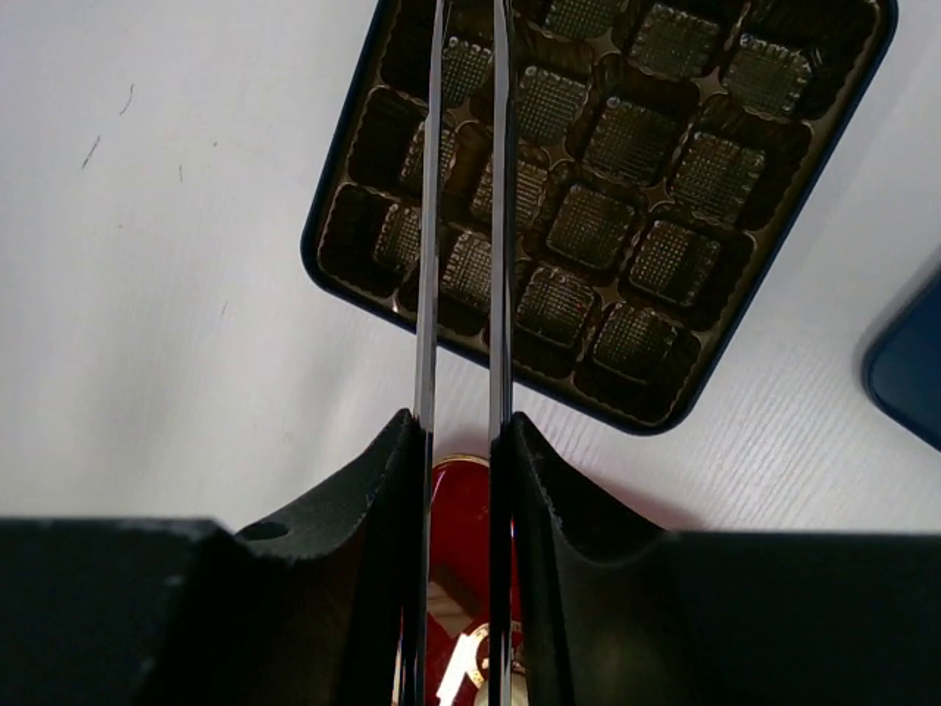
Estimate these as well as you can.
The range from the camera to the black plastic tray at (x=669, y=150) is 23.5cm.
